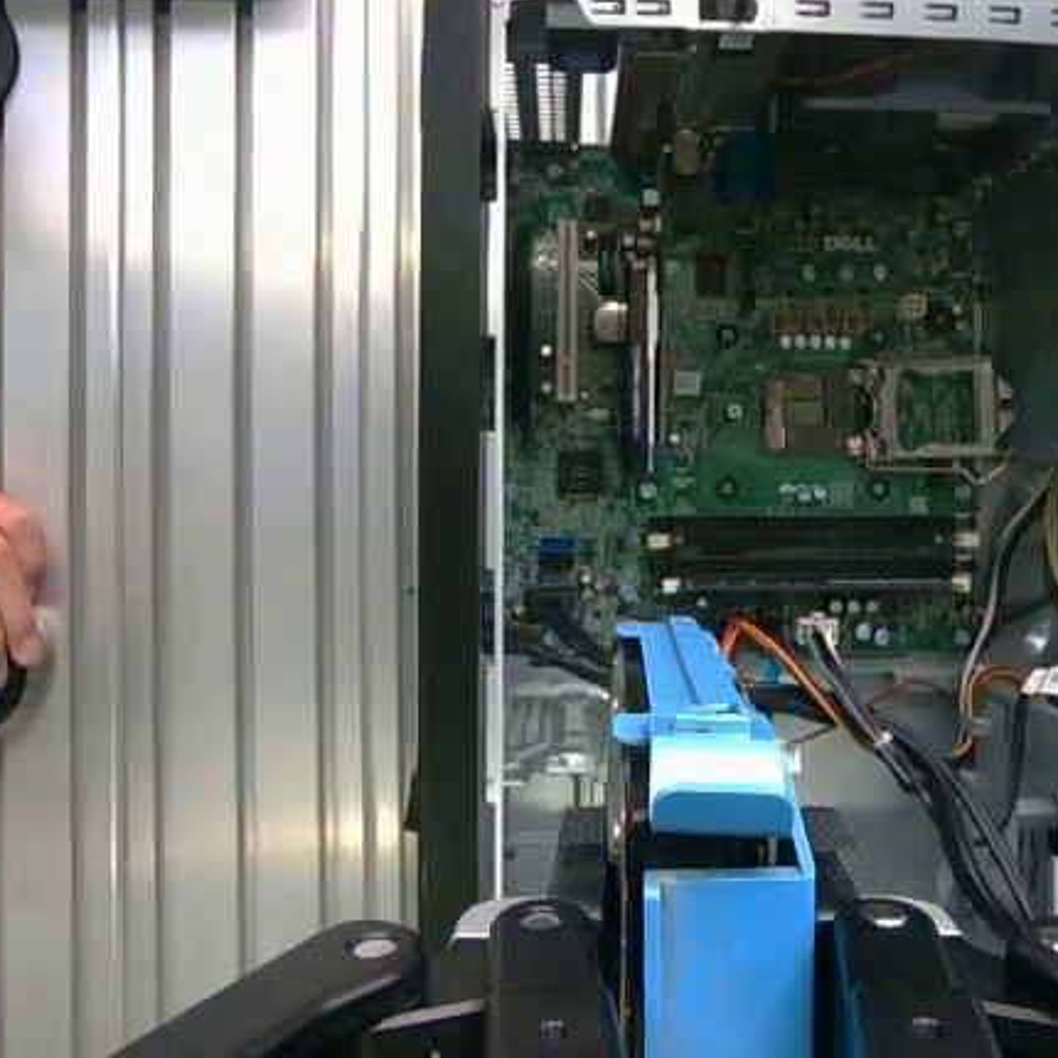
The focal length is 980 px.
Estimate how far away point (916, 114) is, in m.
0.347
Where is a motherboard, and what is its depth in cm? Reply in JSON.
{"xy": [754, 407], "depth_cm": 47.6}
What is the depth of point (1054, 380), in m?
0.422
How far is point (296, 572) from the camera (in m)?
0.480
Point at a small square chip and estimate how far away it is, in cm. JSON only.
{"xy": [579, 468], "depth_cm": 46.8}
